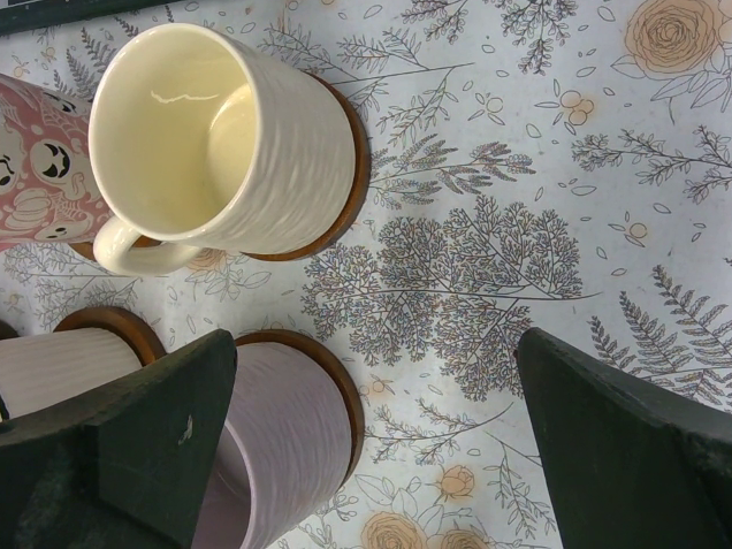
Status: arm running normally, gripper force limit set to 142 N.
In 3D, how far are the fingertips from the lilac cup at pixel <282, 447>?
9.7cm
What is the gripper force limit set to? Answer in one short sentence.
The gripper force limit is set to 142 N.
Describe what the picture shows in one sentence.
Several mugs sit on round brown coasters on a surface with a pattern of leaves and flowers, with two dark gripper fingers reaching in from the bottom.
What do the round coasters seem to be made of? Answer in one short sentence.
They seem to be made of wood.
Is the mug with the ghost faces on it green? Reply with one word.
Pink
